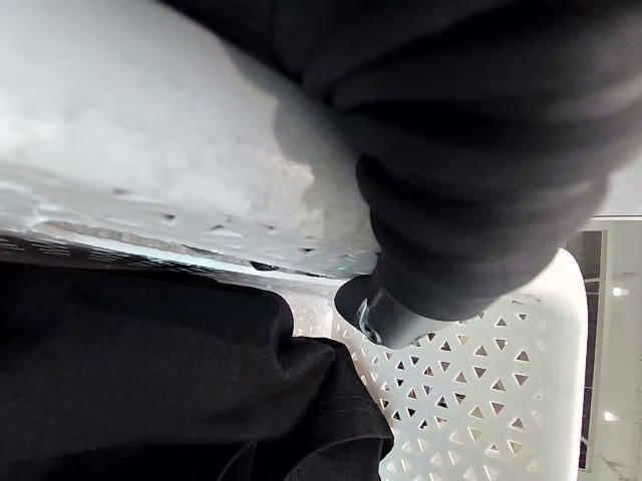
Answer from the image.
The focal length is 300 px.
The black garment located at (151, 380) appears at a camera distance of 86 mm.
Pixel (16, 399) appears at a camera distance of 69 mm.
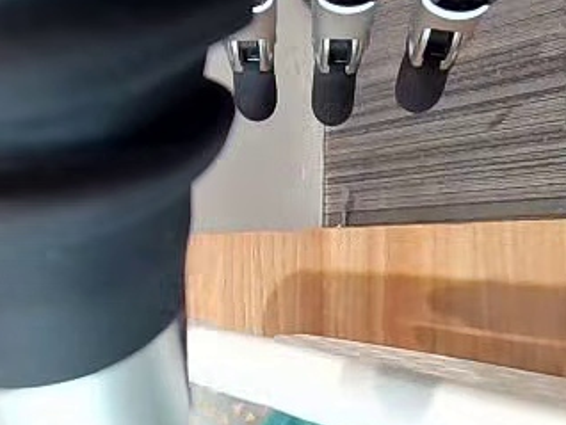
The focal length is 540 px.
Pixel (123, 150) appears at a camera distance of 58 mm.
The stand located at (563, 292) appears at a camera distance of 214 mm.
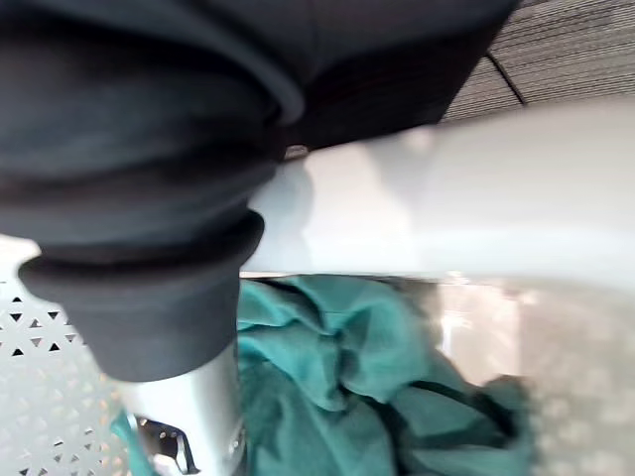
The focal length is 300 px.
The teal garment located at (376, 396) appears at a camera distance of 135 mm.
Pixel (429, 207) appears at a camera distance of 66 mm.
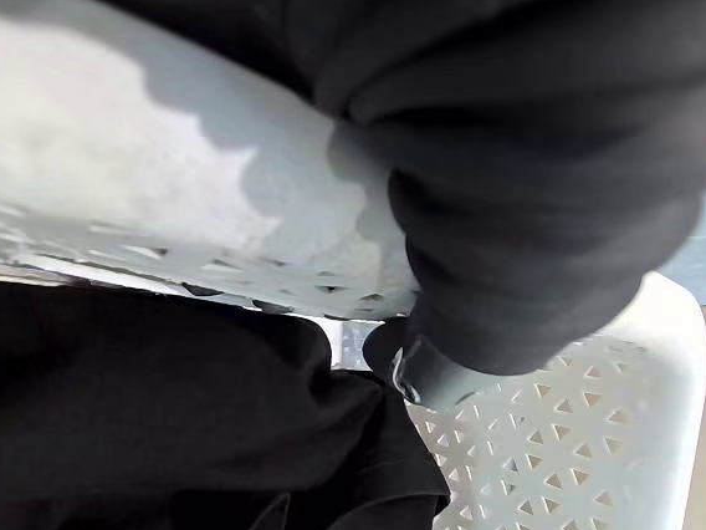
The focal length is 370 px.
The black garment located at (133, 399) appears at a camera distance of 90 mm.
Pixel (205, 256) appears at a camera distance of 69 mm.
